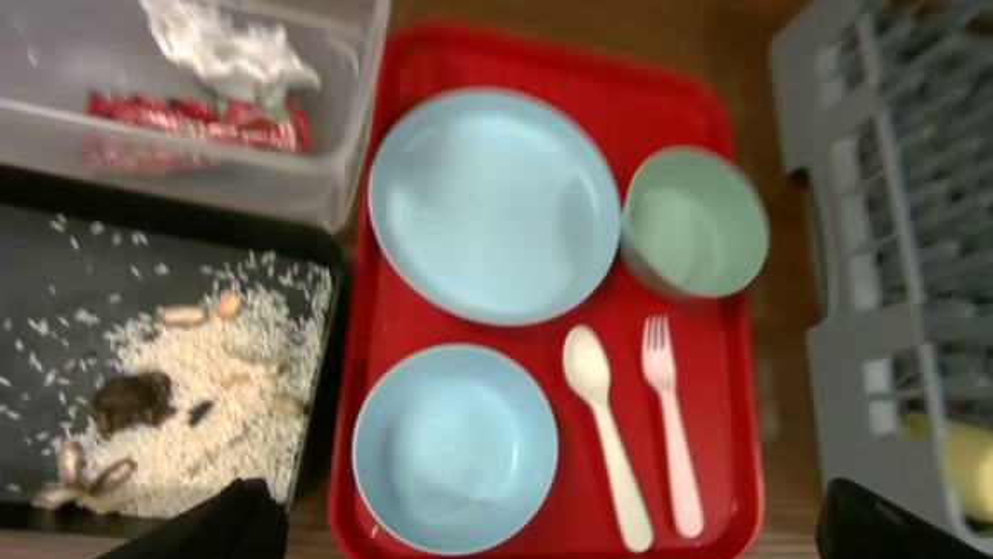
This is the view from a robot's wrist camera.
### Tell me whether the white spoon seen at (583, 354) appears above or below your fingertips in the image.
above

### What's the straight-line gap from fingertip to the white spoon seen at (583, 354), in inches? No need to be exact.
12 in

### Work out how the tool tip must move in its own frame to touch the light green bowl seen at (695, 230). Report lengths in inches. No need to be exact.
right: 5 in, down: 3 in, forward: 15 in

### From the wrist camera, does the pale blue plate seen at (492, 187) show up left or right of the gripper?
left

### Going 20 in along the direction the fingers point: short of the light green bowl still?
no

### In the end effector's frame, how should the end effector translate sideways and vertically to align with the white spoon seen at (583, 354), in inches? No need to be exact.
right: 1 in, down: 5 in

